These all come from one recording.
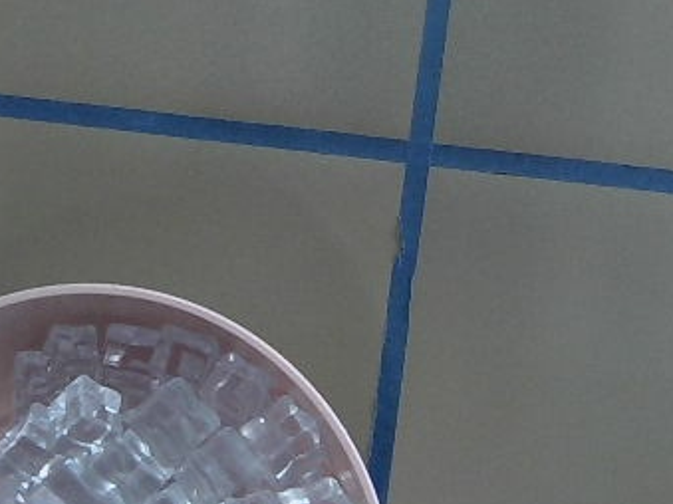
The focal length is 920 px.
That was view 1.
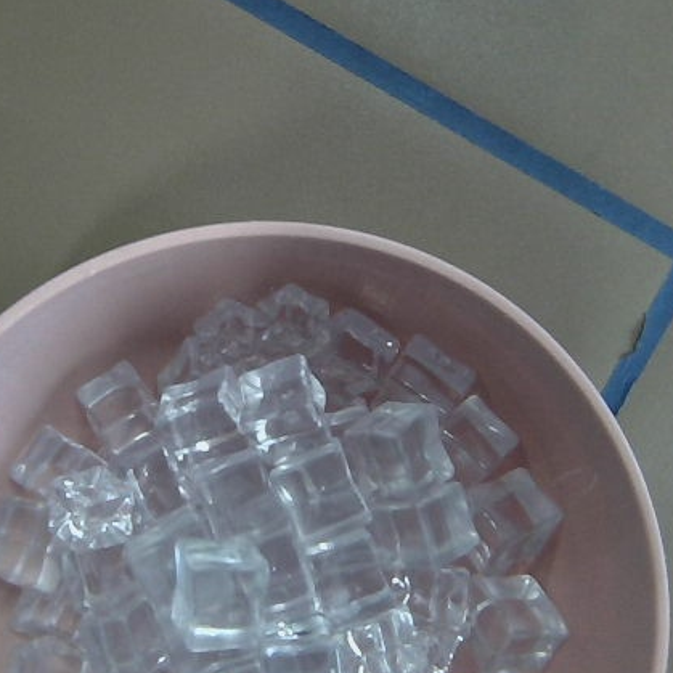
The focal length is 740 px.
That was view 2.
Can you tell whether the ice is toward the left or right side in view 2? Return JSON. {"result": "left"}
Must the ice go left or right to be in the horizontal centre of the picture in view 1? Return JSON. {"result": "right"}
